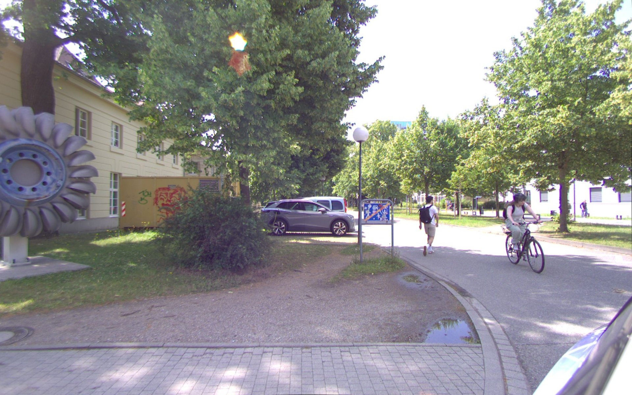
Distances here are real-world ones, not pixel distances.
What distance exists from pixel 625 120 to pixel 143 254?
1499 centimetres

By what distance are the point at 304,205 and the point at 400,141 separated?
46.3 feet

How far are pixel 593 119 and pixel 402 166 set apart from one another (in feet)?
50.2

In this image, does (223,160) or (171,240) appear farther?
(171,240)

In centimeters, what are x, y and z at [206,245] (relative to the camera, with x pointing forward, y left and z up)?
(710, 229, -108)

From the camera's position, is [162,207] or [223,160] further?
[162,207]

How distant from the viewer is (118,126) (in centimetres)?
2203

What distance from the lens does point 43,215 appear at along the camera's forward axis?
6.67 meters

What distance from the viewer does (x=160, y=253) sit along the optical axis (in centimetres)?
839

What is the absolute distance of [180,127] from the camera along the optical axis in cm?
558

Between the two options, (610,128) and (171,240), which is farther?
(610,128)

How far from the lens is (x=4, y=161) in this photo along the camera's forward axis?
615 cm

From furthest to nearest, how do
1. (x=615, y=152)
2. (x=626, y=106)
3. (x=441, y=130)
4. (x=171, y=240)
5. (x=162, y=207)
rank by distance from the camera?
(x=441, y=130)
(x=615, y=152)
(x=626, y=106)
(x=171, y=240)
(x=162, y=207)

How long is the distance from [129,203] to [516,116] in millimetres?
17779

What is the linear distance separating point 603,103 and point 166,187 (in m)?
17.6

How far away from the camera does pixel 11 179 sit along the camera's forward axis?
6.26 meters

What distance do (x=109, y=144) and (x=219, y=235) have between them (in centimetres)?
1829

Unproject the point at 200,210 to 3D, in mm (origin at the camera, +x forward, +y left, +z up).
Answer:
(6339, 2153, -308)

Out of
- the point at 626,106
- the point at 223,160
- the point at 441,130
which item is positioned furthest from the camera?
the point at 441,130

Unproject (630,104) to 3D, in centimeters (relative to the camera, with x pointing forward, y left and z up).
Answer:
(923, -901, 243)

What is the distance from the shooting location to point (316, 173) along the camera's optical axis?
26.8 m

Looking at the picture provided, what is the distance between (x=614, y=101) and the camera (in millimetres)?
9184

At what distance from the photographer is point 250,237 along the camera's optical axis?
7.42m
